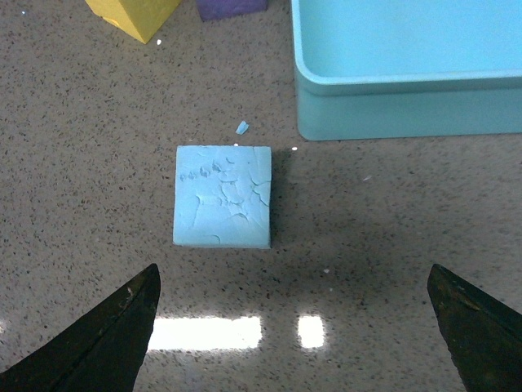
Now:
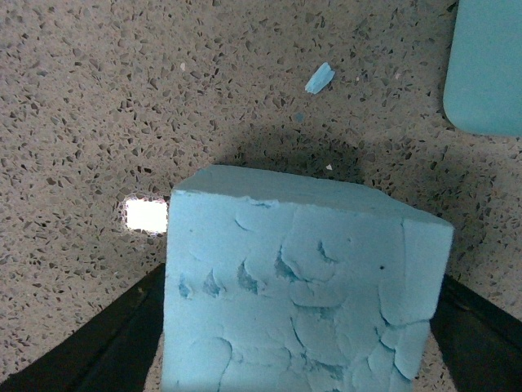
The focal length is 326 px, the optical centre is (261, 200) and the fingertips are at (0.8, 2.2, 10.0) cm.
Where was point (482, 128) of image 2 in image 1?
[313, 137]
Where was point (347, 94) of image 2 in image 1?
[256, 133]
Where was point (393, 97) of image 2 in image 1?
[277, 131]
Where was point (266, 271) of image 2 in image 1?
[209, 168]
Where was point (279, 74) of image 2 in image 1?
[224, 129]
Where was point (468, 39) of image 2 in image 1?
[301, 103]
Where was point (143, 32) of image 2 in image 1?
[165, 120]
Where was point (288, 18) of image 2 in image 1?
[226, 107]
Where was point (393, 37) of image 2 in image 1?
[272, 108]
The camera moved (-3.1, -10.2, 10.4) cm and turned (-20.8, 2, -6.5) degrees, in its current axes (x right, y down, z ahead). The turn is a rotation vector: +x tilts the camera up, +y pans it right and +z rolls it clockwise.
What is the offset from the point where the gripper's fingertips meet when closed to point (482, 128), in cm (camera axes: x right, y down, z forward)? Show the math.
Match in image 1: (313, 137)
Lens distortion: small
With the camera's turn undone = (313, 137) rotated by (20.8, -2, 6.5) degrees = (323, 7)
Disparity in x = 323 - 482 = -159 px
Pixels from centre = 323 - 261 = 62 px
Depth = (focal length * move right - pixels from centre * move ahead) / disparity = (326 * (-3.1) - 62 * 10.4) / (-159) = (-1010.6 - 644.8) / (-159) = -1655.4 / (-159) = 10.4 cm
Right of the camera = (x - centre x) * depth / focal length = (482 - 261) * 10.4 / 326 = 7.1 cm
Down from the camera = (y - centre y) * depth / focal length = (128 - 200) * 10.4 / 326 = -2.3 cm
Offset = (right, down, depth) - fingertips = (7.1, -2.3, 10.4) - (0.8, 2.2, 10.0) = (6.3, -4.5, 0.4) cm
Between the fingers? no
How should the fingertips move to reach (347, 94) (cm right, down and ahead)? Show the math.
Match in image 1: (256, 133)
Lens distortion: small
With the camera's turn undone = (256, 133) rotated by (20.8, -2, 6.5) degrees = (259, -8)
Disparity in y = -8 - 94 = -102 px
Pixels from centre = -8 - 200 = -208 px
Depth = (focal length * move down - pixels from centre * move ahead) / disparity = (326 * (-10.2) - (-208) * 10.4) / (-102) = (-3325.2 - (-2163.2)) / (-102) = -1162 / (-102) = 11.4 cm
Right of the camera = (x - centre x) * depth / focal length = (347 - 261) * 11.4 / 326 = 3.0 cm
Down from the camera = (y - centre y) * depth / focal length = (94 - 200) * 11.4 / 326 = -3.7 cm
Offset = (right, down, depth) - fingertips = (3.0, -3.7, 11.4) - (0.8, 2.2, 10.0) = (2.2, -5.9, 1.4) cm
Between the fingers? no
